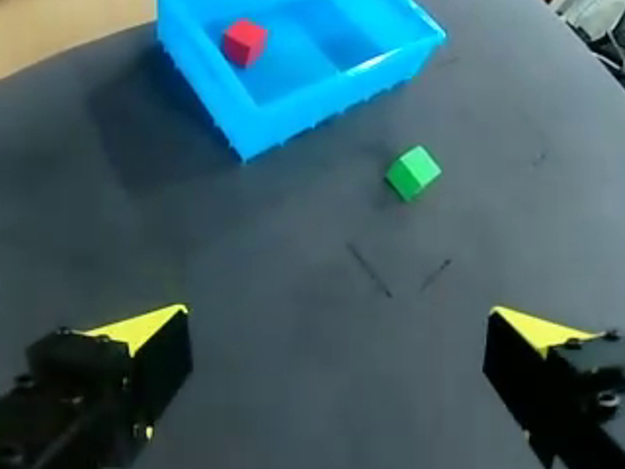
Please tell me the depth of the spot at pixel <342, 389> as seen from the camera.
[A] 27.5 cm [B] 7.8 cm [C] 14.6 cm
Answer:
A
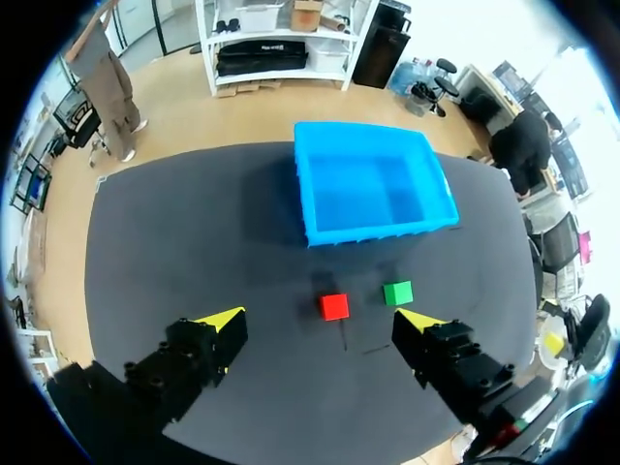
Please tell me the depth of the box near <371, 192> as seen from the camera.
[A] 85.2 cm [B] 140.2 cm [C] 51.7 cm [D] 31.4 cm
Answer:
D
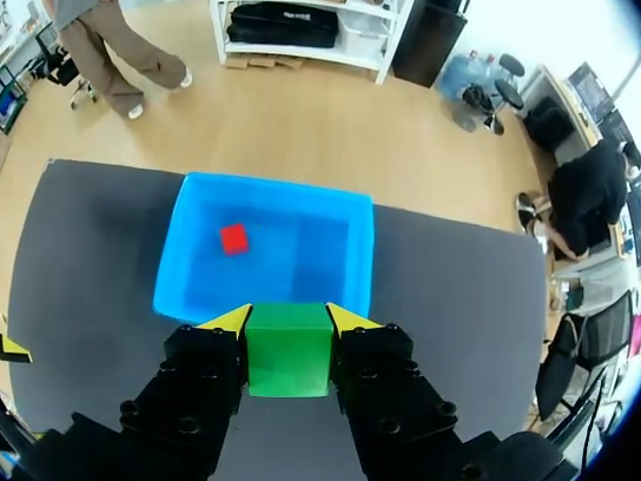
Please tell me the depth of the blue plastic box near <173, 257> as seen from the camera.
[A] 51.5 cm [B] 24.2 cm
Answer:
B
